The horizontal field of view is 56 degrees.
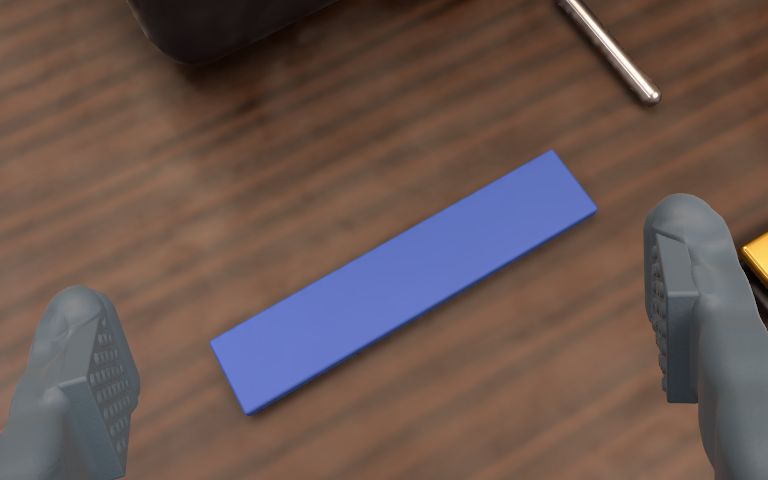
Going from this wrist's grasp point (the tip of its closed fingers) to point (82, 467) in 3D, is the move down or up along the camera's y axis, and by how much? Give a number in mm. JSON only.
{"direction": "down", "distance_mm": 30}

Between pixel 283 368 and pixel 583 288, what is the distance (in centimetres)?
16.6

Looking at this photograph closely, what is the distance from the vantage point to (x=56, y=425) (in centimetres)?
13.1

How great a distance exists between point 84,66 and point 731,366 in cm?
44.2

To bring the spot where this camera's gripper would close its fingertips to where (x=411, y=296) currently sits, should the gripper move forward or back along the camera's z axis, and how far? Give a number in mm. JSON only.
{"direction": "forward", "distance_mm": 209}

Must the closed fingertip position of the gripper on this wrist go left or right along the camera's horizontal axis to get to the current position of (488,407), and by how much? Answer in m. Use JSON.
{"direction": "right", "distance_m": 0.055}

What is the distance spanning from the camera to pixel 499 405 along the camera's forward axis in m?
0.371

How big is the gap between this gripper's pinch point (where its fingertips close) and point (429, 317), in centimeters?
21.7

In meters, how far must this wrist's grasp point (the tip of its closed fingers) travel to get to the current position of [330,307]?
0.211

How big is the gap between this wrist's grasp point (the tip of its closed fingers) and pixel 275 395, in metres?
0.211

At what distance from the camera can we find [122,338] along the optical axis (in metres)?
0.172

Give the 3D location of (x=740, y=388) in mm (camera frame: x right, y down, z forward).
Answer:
(54, 22, 109)

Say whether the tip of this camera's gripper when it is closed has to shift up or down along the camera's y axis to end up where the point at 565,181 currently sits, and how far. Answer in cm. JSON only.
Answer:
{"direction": "up", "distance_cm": 4.7}

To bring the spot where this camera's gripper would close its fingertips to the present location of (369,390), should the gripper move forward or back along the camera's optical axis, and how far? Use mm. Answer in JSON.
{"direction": "forward", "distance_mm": 201}

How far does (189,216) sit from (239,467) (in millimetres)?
144

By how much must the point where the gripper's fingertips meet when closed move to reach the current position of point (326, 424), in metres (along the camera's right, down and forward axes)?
(-0.029, 0.081, 0.195)

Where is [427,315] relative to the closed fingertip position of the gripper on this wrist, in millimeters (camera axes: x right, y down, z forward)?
(24, 27, 214)

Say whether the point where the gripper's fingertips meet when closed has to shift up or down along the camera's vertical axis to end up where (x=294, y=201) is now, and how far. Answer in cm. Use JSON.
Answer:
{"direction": "up", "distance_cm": 3.6}

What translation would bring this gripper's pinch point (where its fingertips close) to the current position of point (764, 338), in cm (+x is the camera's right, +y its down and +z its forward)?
(6.3, 0.2, -5.9)

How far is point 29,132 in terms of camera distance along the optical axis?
44.2 cm
